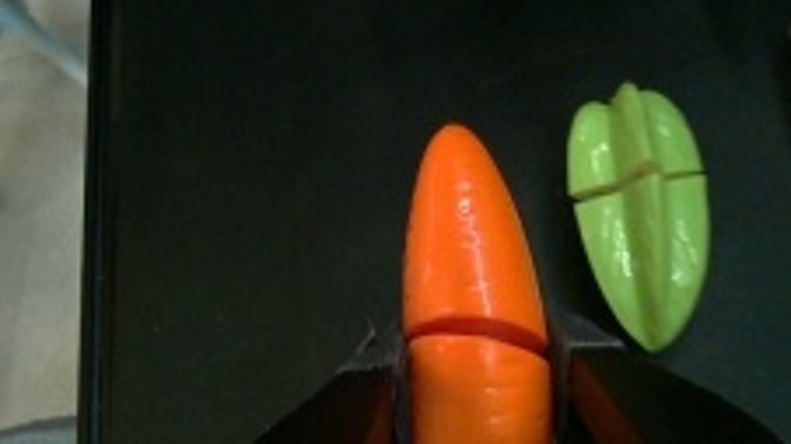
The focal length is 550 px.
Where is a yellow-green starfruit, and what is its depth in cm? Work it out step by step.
Pixel: (638, 208)
Endpoints: (578, 233), (707, 201)
Apparent span = √((707 - 578)² + (233 - 201)²) = 133 px
Physical span ≈ 5.1 cm
Depth = focal length · physical span / apparent span = 550 · 5.1 / 133 = 21.1 cm
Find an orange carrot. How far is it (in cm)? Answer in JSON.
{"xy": [477, 319], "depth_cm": 12.2}
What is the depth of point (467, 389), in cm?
11.8
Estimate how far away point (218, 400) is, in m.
0.25
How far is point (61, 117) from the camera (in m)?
1.07
